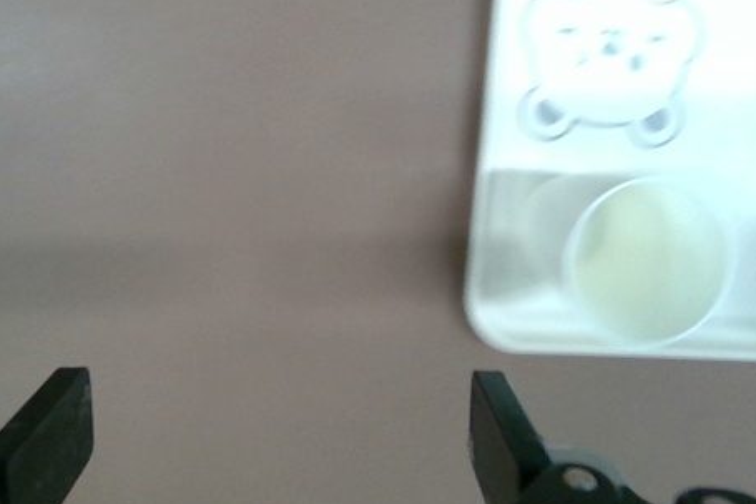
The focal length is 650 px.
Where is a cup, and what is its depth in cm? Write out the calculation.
Location: (638, 247)
Edges: (624, 338), (628, 178)
Apparent span = √((628 - 624)² + (338 - 178)²) = 160 px
Actual span ≈ 8.6 cm
Depth = focal length × actual span / apparent span = 650 × 8.6 / 160 = 34.9 cm
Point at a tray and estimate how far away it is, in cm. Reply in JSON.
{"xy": [638, 62], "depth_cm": 35.0}
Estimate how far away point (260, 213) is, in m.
0.348
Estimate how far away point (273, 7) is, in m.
0.336
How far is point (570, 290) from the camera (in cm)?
35.5
